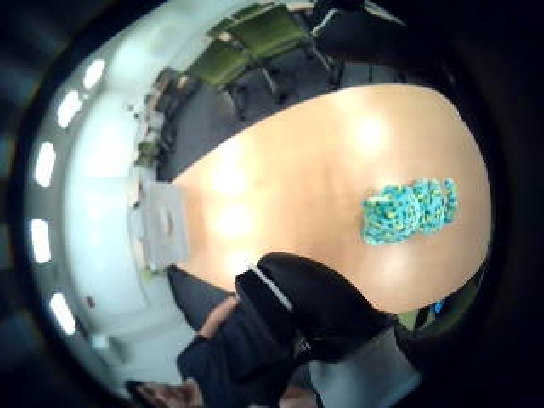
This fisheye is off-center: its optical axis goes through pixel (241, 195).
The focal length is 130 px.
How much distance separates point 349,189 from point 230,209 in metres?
0.31

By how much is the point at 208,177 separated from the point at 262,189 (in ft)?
0.71

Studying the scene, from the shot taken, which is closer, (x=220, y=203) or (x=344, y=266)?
(x=344, y=266)

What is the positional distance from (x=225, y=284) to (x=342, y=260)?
36.5cm

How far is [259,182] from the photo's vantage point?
1.094ft

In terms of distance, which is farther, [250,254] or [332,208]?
[250,254]

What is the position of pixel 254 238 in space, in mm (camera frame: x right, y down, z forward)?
(33, 117, 341)

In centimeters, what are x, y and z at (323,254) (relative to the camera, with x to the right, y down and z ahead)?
(17.6, 12.7, 23.9)

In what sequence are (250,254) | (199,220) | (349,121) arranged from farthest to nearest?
(199,220) → (250,254) → (349,121)

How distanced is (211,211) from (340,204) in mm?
372

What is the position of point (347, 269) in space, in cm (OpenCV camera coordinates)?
(21.9, 15.4, 20.1)

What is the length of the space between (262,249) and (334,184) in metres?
0.23

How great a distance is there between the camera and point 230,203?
391 millimetres

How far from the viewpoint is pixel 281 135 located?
296mm

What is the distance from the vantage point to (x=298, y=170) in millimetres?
276

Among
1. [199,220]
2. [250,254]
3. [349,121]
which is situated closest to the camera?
[349,121]

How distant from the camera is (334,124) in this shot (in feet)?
0.73

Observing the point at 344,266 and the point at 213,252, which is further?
the point at 213,252

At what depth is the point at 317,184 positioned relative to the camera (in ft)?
0.83

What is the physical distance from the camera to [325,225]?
9.51 inches

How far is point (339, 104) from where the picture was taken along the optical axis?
0.690ft

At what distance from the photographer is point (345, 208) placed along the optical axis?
8.56 inches

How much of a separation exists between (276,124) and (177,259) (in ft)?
1.91
